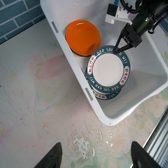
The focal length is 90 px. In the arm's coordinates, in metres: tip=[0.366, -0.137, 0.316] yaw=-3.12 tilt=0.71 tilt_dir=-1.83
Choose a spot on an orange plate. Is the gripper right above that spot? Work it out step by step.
Orange plate: at (83, 38)
Spot straight below the gripper: (77, 121)
Offset right in the picture ~ 0.008 m
Offset up in the picture ~ 0.339 m
Picture right, in the arm's axes = (cos(yaw), sin(yaw)) = (cos(-3.12), sin(-3.12)) = (-1.000, -0.022)
Picture up, in the arm's axes = (-sin(yaw), cos(yaw)) = (0.022, -1.000)
Move = offset right * picture right + offset up * picture up = 0.008 * (-1.000, -0.022) + 0.339 * (0.022, -1.000) = (-0.001, -0.339) m
New position = tip + move = (0.366, -0.137) + (-0.001, -0.339) = (0.365, -0.476) m
Length of the move = sqrt((-0.001)**2 + (-0.339)**2) = 0.339 m
Lined up (within 0.02 m)? 0.339 >= 0.02, so no
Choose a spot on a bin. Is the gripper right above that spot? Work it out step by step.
Bin: at (151, 61)
Spot straight below the gripper: (77, 121)
Offset right in the picture ~ 0.279 m
Offset up in the picture ~ 0.222 m
Picture right, in the arm's axes = (cos(yaw), sin(yaw)) = (cos(-3.12), sin(-3.12)) = (-1.000, -0.022)
Picture up, in the arm's axes = (-sin(yaw), cos(yaw)) = (0.022, -1.000)
Move = offset right * picture right + offset up * picture up = 0.279 * (-1.000, -0.022) + 0.222 * (0.022, -1.000) = (-0.274, -0.228) m
New position = tip + move = (0.366, -0.137) + (-0.274, -0.228) = (0.092, -0.365) m
Length of the move = sqrt((-0.274)**2 + (-0.228)**2) = 0.356 m
Lined up (within 0.02 m)? 0.356 >= 0.02, so no
